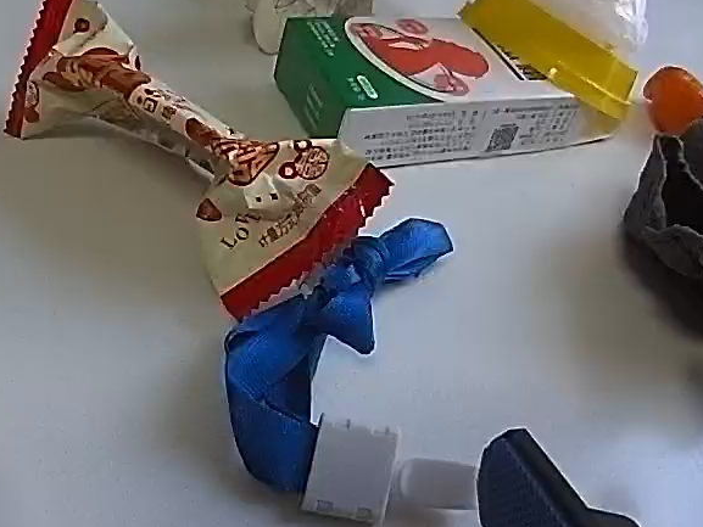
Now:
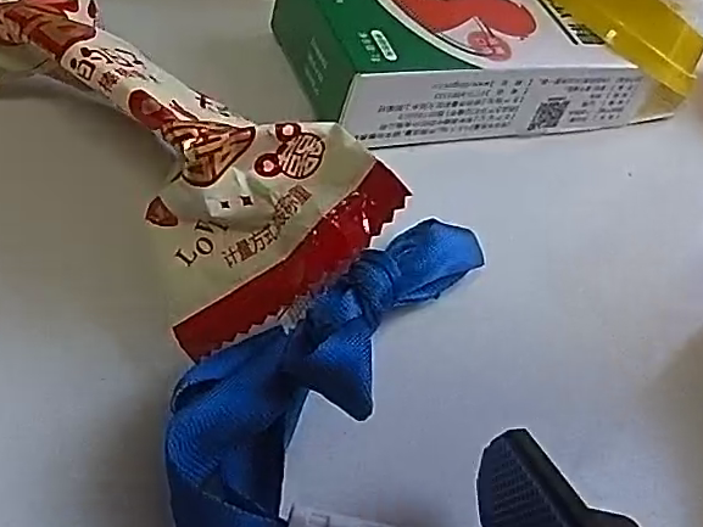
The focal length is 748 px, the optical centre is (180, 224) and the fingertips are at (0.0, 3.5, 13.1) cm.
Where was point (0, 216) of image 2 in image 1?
[72, 227]
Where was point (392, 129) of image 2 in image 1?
[376, 153]
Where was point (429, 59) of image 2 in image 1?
[403, 96]
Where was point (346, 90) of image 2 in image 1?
[339, 122]
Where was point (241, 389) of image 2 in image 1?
[276, 336]
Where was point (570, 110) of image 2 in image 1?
[520, 134]
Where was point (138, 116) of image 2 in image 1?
[193, 137]
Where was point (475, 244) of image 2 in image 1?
[445, 234]
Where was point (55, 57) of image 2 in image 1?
[122, 96]
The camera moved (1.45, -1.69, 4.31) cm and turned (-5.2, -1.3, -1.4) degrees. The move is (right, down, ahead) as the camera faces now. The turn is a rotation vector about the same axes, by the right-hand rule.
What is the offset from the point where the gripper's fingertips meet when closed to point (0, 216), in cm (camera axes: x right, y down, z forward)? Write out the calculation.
In image 1: (72, 227)
Lens distortion: small
Corrected for the turn = (72, 227) rotated by (5.2, 1.3, 1.4) degrees = (90, 157)
Shift in x = 90 - 0 = 90 px
Pixels from centre = 90 - 180 = -90 px
Depth = (focal length * move right - pixels from centre * move ahead) / shift = (748 * 1.45 - (-90) * 4.31) / 90 = (1084.6 - (-387.9)) / 90 = 1472.5 / 90 = 16.4 cm
Right of the camera = (x - centre x) * depth / focal length = (0 - 180) * 16.4 / 748 = -3.9 cm
Down from the camera = (y - centre y) * depth / focal length = (216 - 224) * 16.4 / 748 = -0.2 cm
From the fingertips = (right, down, depth) - fingertips = (-3.9, -0.2, 16.4) - (0.0, 3.5, 13.1) = (-3.9, -3.7, 3.3) cm
Would the fingertips close on that exact spot? no
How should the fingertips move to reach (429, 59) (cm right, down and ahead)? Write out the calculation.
In image 1: (403, 96)
Lens distortion: too large to triangulate
Depth by eye: about 16.4 cm
Right of the camera: about 5.8 cm
Down from the camera: about -3.8 cm
From the fingertips = (right, down, depth) - fingertips = (5.8, -3.8, 16.4) - (0.0, 3.5, 13.1) = (5.8, -7.3, 3.3) cm
Would the fingertips close on that exact spot? no
